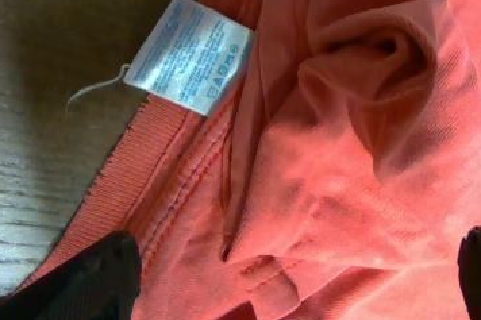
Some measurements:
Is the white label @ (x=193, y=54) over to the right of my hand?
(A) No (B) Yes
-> (A)
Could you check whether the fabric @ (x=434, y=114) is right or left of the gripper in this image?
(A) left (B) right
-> (B)
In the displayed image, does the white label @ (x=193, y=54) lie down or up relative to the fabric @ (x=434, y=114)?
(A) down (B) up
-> (B)
